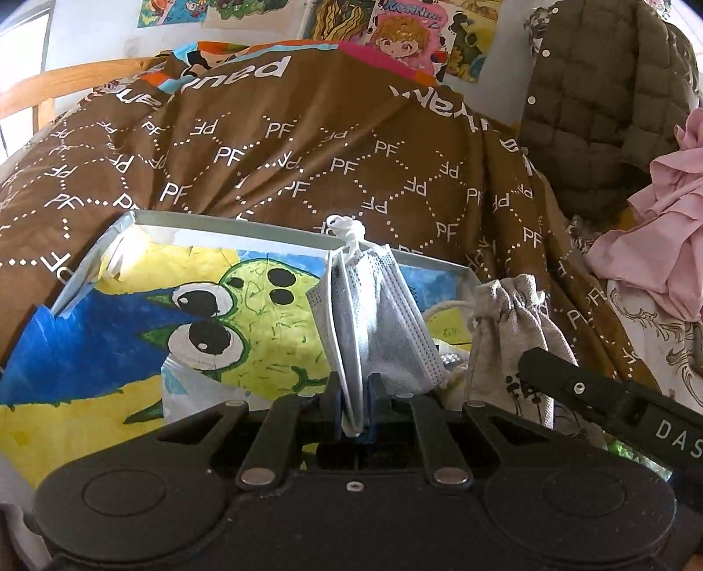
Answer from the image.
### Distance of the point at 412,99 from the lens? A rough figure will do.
Approximately 0.45 m

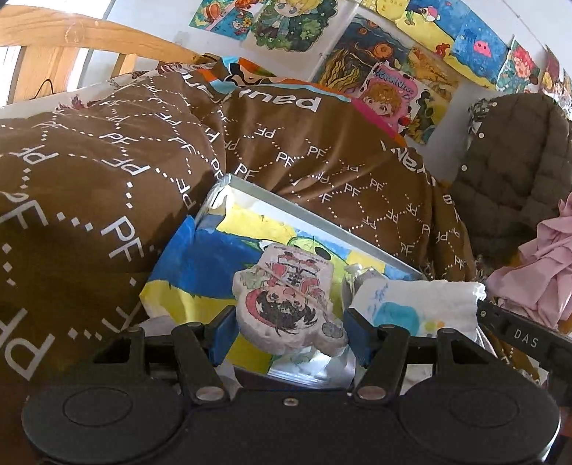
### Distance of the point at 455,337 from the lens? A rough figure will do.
Approximately 0.08 m

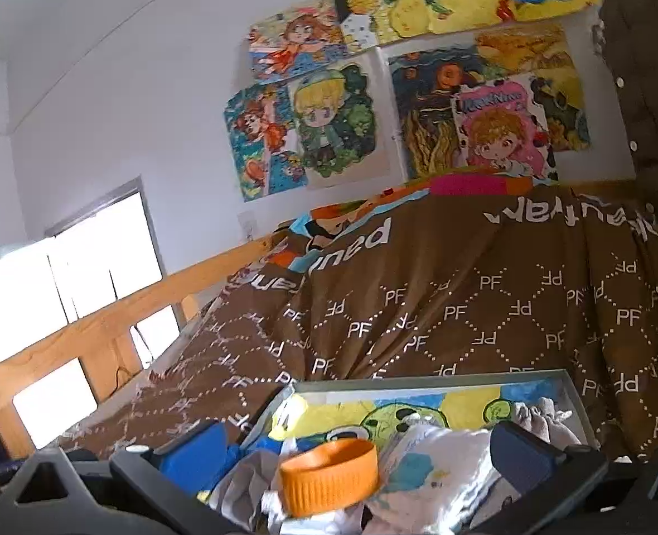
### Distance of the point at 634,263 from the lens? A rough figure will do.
Approximately 0.47 m

